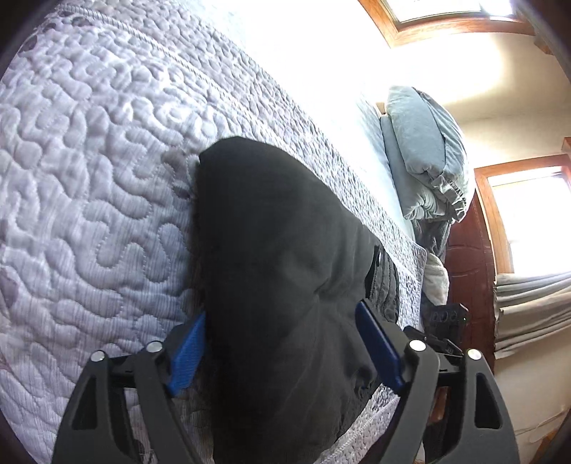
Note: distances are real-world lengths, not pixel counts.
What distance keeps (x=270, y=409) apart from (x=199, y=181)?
0.453 feet

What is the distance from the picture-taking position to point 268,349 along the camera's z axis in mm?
92

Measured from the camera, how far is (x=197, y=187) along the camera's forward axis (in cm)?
13.3

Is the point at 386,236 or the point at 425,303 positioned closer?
the point at 386,236

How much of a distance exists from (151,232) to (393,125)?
1176 mm

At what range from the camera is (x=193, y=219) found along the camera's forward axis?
0.435 ft

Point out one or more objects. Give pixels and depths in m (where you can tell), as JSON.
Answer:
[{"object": "quilted bed cover", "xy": [89, 160]}, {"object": "wooden door", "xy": [468, 257], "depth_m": 1.139}]

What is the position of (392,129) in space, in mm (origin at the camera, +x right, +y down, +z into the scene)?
(551, -575, 914)

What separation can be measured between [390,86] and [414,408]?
1.460 m

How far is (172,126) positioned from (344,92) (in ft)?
2.367

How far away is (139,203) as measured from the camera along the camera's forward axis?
0.339 feet

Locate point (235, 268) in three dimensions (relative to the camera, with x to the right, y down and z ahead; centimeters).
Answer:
(-2.4, 1.3, 10.5)

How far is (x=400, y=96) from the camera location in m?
0.886

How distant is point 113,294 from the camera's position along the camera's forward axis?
83 mm

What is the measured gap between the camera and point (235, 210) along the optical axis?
0.357 feet

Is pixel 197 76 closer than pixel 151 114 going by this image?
No

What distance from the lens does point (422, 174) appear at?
2.685 ft

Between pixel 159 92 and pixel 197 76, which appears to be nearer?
pixel 159 92
